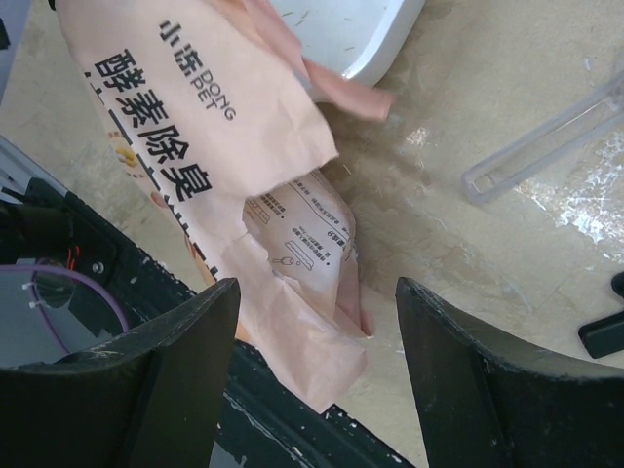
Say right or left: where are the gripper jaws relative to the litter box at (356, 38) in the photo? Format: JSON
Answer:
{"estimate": "left"}
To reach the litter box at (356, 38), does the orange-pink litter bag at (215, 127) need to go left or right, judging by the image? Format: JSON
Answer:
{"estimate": "right"}
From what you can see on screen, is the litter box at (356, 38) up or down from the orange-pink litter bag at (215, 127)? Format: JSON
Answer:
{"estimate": "up"}
